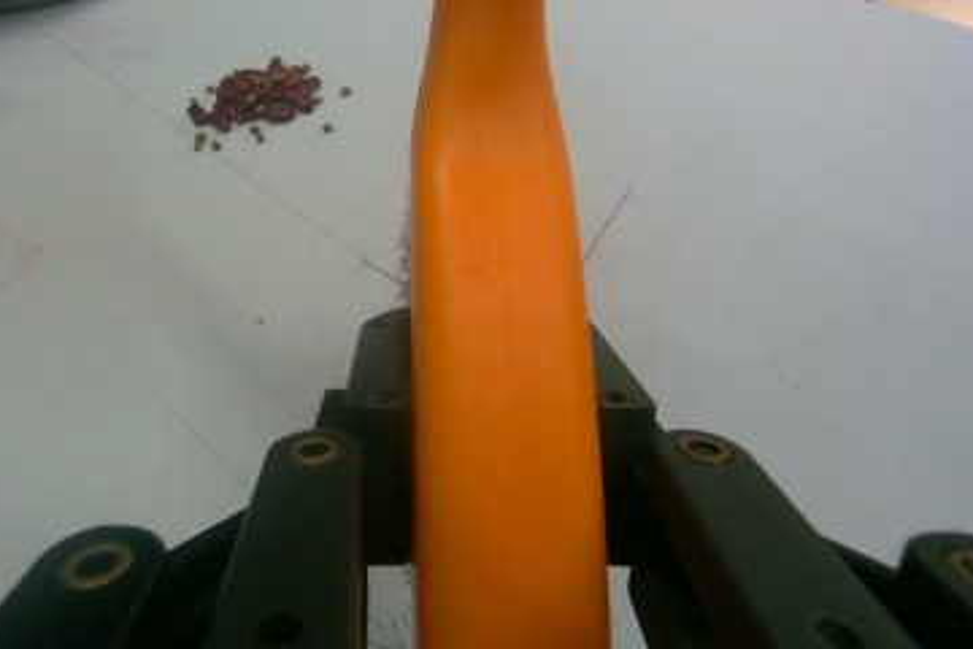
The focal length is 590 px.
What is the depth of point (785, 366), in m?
0.21
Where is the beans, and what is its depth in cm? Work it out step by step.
Position in the image: (260, 93)
Endpoints: (193, 120), (318, 76)
Span in the image = sqrt((318 - 193)^2 + (120 - 76)^2) = 133 px
True span: about 6.6 cm
Depth = focal length * true span / span in the image = 590 * 6.6 / 133 = 29.3 cm
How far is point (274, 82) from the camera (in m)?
0.30
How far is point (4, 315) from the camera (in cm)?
23.5
